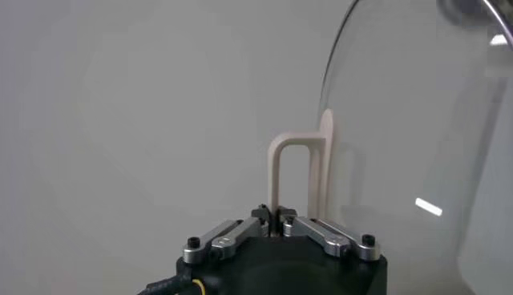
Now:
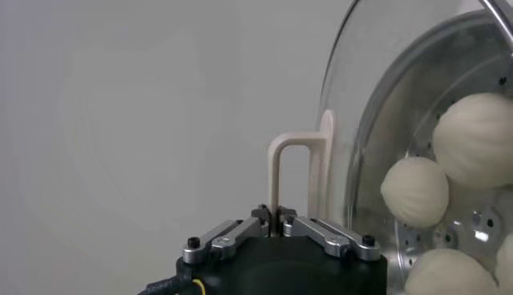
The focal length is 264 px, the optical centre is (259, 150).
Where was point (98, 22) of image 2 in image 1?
out of view
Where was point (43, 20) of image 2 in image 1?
out of view
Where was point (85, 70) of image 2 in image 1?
out of view
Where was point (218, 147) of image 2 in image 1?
out of view
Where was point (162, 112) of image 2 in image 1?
out of view
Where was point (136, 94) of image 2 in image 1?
out of view
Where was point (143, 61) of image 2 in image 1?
out of view
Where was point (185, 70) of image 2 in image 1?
out of view
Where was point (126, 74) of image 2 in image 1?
out of view
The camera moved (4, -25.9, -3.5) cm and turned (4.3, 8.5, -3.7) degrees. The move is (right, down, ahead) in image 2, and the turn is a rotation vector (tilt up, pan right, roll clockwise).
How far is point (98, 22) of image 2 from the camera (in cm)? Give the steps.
In image 1: out of view, so can't triangulate
Depth ≈ 47.5 cm
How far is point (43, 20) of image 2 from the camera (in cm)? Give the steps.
In image 1: out of view, so can't triangulate
Depth ≈ 47.0 cm
